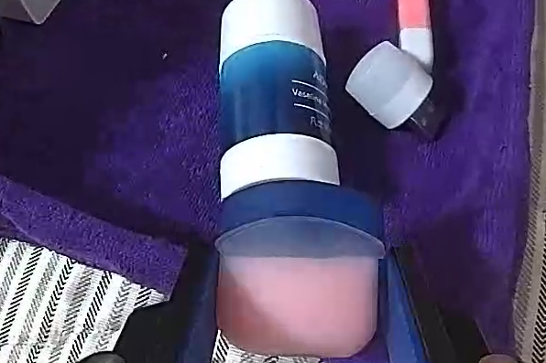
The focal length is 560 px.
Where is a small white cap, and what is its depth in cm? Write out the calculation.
Position in the image: (267, 15)
Opposite edges: (222, 27), (318, 23)
Span in pixels = sqrt((318 - 222)**2 + (27 - 23)**2) = 96 px
Physical span ~ 3.3 cm
Distance from the camera = focal length * physical span / span in pixels = 560 * 3.3 / 96 = 19.2 cm
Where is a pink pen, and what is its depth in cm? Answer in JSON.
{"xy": [415, 23], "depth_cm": 20.0}
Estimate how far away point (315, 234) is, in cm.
11.2
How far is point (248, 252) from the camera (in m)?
0.11
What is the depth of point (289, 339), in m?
0.10
